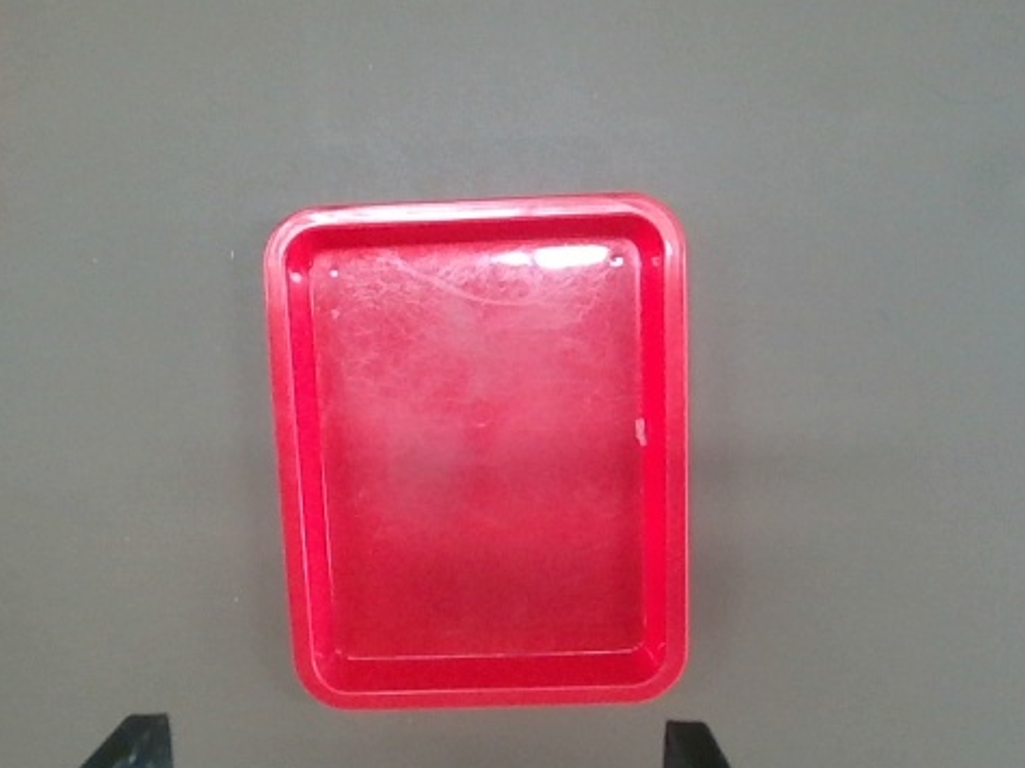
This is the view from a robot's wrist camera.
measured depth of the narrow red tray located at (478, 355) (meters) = 0.562
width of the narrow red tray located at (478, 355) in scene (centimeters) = 26.4
